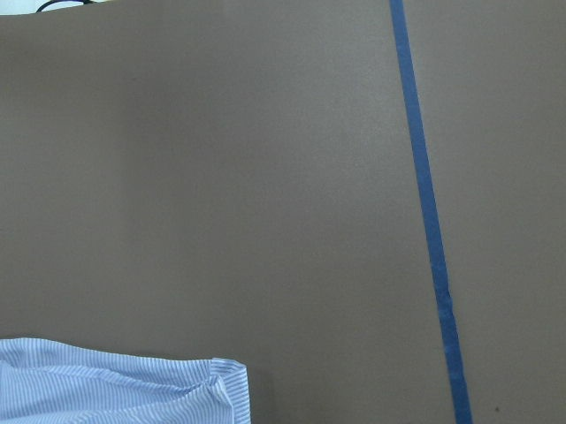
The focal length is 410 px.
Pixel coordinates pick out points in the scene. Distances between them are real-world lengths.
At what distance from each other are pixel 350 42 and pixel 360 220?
14.4cm

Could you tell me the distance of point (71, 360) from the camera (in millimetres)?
285

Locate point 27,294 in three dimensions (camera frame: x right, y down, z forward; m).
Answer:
(-0.189, 0.062, 0.301)

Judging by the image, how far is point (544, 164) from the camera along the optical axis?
0.938 feet

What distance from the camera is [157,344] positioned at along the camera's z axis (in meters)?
0.284

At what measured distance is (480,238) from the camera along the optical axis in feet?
0.914

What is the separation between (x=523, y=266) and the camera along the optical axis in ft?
0.891

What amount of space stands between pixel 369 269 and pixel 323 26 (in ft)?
0.649

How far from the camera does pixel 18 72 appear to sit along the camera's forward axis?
348mm

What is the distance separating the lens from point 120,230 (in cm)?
30.6

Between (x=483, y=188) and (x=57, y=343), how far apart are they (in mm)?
320

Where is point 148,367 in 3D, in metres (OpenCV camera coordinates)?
(-0.092, 0.106, 0.277)

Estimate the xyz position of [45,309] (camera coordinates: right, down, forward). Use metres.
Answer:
(-0.174, 0.072, 0.297)

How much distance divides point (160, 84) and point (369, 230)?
0.203 meters

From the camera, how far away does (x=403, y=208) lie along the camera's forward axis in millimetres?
289

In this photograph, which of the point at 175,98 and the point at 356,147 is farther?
the point at 175,98

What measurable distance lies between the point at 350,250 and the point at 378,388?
0.091 m

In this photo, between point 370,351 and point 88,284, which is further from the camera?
point 88,284

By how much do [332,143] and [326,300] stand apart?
0.115m

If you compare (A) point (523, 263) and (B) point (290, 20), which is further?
(B) point (290, 20)

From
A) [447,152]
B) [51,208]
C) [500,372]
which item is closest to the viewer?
[500,372]

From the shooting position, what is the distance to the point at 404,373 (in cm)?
26.3

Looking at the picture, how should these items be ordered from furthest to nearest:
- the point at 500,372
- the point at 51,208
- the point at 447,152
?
the point at 51,208, the point at 447,152, the point at 500,372
